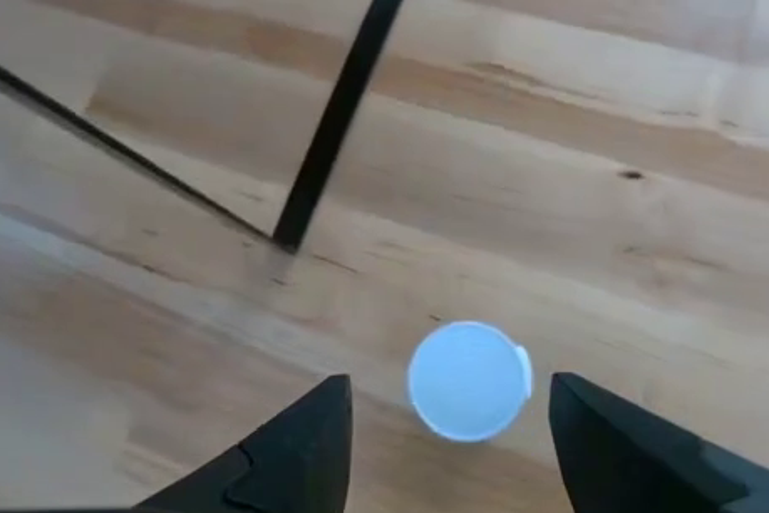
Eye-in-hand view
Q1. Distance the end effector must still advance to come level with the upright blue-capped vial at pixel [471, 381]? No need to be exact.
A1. In the pointing direction, the distance still to close between the jaws and the upright blue-capped vial at pixel [471, 381] is 1 cm.

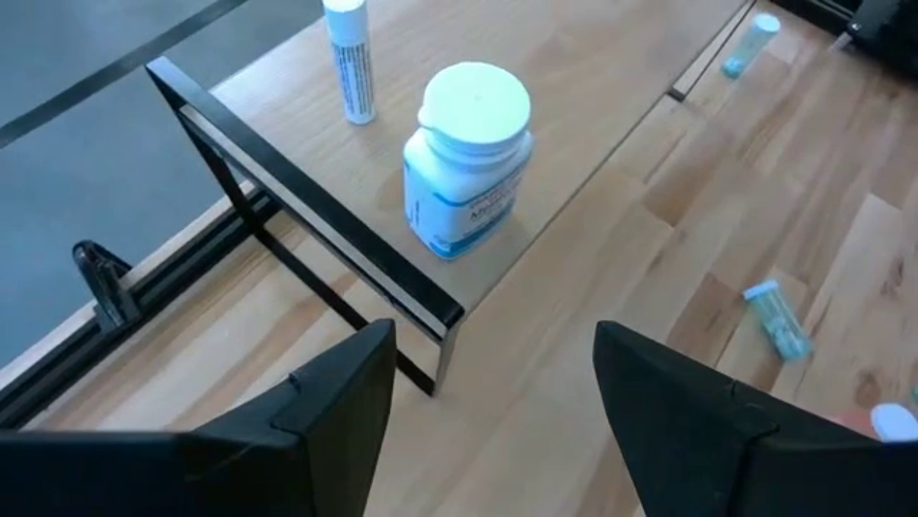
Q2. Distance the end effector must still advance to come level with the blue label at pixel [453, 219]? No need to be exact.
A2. In the pointing direction, the distance still to close between the jaws and the blue label at pixel [453, 219] is 9 cm.

